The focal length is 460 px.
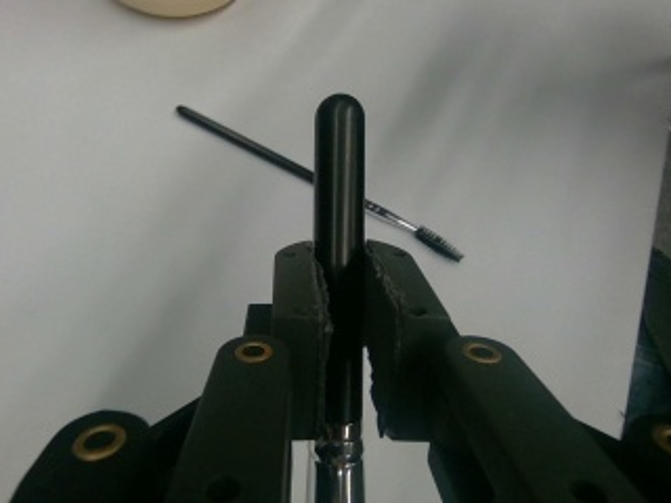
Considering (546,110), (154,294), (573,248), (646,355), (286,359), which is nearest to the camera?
(286,359)

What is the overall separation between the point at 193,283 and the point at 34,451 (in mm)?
91

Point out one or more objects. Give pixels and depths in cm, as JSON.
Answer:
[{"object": "makeup brush", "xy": [338, 189], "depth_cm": 8.8}]

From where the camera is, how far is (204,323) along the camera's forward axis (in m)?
0.199

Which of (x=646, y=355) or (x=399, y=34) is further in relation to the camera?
(x=646, y=355)

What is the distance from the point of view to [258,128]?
9.67 inches

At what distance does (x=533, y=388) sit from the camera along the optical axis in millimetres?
64

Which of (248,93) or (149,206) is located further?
(248,93)

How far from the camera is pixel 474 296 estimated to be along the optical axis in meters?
0.229

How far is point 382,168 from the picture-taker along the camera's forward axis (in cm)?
24.9

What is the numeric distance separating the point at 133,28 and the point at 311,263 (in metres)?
0.243

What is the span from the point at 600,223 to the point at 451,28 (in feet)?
0.506

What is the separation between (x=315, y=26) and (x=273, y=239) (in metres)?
0.151

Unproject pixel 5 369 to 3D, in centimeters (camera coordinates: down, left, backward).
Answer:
(4.9, 13.7, -17.7)

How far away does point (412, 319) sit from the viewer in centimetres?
7.5

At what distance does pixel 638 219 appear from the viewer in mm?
266

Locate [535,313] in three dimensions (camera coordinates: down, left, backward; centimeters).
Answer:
(3.0, -9.8, -23.1)

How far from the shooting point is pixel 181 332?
0.643 feet
